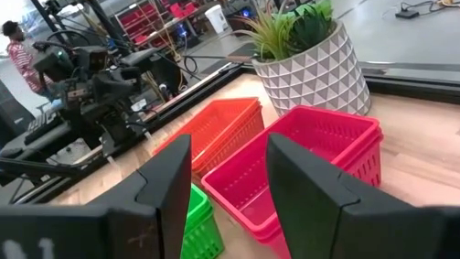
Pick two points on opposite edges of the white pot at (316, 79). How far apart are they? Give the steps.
Actual span ≈ 12.2 cm
Edge pixels: (273, 104), (358, 64)
Span in the image = sqrt((358 - 273)^2 + (104 - 64)^2) = 94 px
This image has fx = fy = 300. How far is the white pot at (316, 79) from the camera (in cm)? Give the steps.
Distance = focal length * actual span / span in the image = 300 * 12.2 / 94 = 38.9 cm
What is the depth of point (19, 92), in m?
3.696
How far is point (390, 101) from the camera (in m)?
0.407
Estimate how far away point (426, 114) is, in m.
0.352
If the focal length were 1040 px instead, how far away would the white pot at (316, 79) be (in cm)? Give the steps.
Distance = focal length * actual span / span in the image = 1040 * 12.2 / 94 = 135.0 cm
